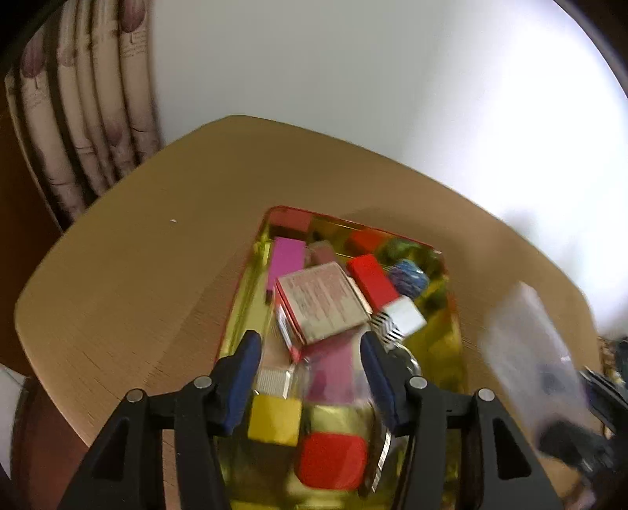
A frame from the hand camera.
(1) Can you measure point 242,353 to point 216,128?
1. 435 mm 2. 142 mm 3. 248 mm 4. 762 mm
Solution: 1.
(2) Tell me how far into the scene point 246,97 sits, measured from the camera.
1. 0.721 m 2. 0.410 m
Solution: 2.
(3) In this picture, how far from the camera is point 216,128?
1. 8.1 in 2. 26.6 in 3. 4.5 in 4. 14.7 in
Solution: 4.
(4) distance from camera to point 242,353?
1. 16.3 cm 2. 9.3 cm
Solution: 2.
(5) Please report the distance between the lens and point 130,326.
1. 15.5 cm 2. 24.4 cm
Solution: 1.
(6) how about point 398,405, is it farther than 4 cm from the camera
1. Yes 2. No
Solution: 1.
